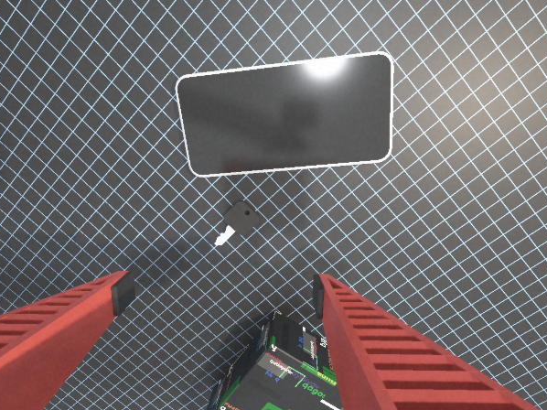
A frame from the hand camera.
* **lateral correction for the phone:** right
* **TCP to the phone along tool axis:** 89 millimeters
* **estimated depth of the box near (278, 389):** 241 millimeters
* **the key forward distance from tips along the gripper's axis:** 104 millimeters
